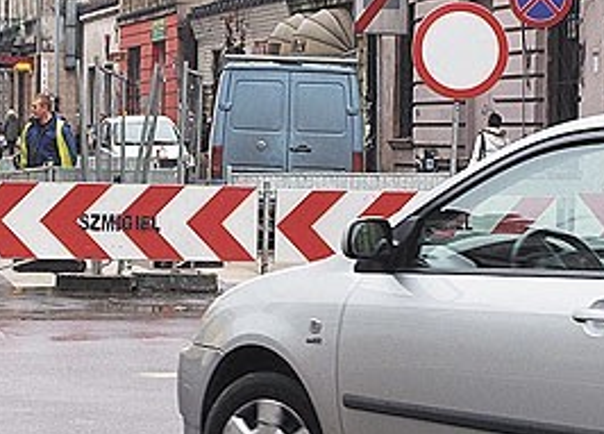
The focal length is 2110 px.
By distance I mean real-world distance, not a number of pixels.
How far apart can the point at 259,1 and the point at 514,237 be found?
40.1 m

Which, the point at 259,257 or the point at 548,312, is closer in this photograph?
the point at 548,312

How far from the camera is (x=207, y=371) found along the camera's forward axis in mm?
7564

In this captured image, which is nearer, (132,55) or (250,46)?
(250,46)

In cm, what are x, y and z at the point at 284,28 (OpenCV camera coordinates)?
(-33, -370, 4130)

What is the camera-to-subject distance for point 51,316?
16208 millimetres

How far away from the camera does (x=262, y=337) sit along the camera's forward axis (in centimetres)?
727

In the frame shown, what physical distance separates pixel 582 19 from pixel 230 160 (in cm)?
489

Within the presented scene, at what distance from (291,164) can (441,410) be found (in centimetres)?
2018

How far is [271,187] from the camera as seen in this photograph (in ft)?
57.7

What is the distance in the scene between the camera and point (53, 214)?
17.1 metres

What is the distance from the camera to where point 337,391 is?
6.96m

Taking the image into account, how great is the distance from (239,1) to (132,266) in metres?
29.1

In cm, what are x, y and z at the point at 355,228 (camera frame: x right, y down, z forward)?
(18, 4, 694)

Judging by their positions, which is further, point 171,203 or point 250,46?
point 250,46

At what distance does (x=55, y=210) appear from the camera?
17.1 metres

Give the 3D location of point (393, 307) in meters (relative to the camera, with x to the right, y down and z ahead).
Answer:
(0.29, 0.29, 6.75)

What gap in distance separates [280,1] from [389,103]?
9528mm

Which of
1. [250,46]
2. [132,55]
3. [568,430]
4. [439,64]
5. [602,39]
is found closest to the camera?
[568,430]

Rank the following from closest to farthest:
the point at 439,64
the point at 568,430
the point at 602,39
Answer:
the point at 568,430 < the point at 439,64 < the point at 602,39

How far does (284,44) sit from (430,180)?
72.2 ft

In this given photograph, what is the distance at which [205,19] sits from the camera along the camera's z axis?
5221 centimetres

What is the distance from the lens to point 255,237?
17.1 meters
